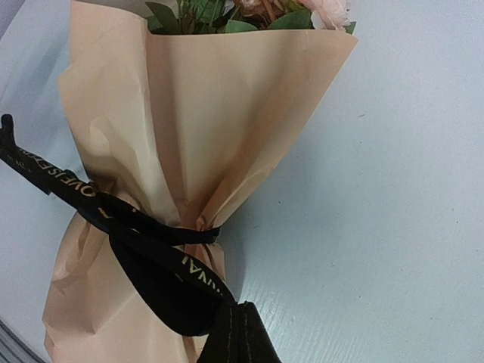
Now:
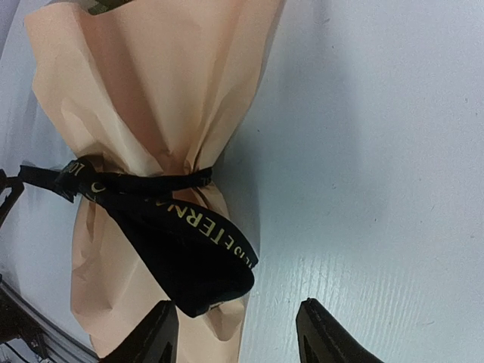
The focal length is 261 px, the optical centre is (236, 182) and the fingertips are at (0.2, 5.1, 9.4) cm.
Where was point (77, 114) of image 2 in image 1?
[108, 137]
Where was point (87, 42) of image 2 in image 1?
[147, 71]
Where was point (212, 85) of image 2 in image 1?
[244, 150]
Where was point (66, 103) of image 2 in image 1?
[100, 121]
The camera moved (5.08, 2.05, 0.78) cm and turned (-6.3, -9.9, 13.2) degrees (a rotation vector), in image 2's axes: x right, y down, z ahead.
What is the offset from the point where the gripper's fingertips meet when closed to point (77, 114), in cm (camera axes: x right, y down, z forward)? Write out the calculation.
Same point in image 1: (108, 137)
Lens distortion: too large to triangulate
Depth: about 15.3 cm
Right of the camera: about -11.0 cm
Down from the camera: about -4.7 cm
From the fingertips = (right, down, depth) - fingertips = (-11.0, -4.7, 15.3) - (0.2, 5.1, 9.4) = (-11.2, -9.8, 5.9) cm
Would the fingertips close on that exact spot? no
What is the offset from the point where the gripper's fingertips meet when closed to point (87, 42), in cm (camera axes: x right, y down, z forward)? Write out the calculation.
Same point in image 1: (147, 71)
Lens distortion: too large to triangulate
Depth: about 12.8 cm
Right of the camera: about -9.3 cm
Down from the camera: about -8.7 cm
From the fingertips = (right, down, depth) - fingertips = (-9.3, -8.7, 12.8) - (0.2, 5.1, 9.4) = (-9.5, -13.8, 3.4) cm
Would the fingertips close on that exact spot? no
